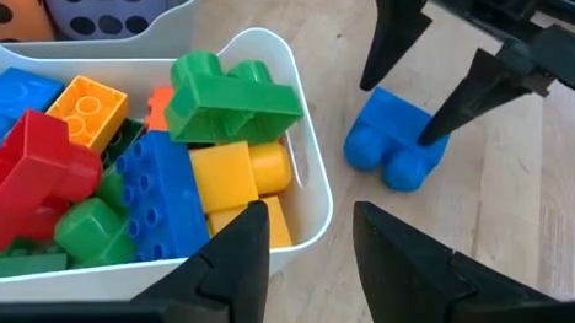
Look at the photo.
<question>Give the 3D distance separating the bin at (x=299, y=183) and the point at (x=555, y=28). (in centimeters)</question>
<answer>In the real scene, the bin at (x=299, y=183) and the point at (x=555, y=28) are separated by 16 centimeters, point to point.</answer>
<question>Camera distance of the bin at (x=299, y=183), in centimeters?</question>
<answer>In this image, the depth of the bin at (x=299, y=183) is roughly 21 centimeters.</answer>
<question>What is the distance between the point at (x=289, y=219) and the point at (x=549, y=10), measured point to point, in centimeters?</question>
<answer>The vector from the point at (x=289, y=219) to the point at (x=549, y=10) has a length of 44 centimeters.</answer>
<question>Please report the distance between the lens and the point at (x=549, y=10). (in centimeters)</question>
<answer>From where the picture was taken, the point at (x=549, y=10) is about 46 centimeters away.</answer>
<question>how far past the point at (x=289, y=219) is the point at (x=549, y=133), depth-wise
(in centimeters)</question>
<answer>The point at (x=549, y=133) is farther from the camera than the point at (x=289, y=219) by 15 centimeters.</answer>
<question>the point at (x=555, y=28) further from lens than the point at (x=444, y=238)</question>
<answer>No</answer>
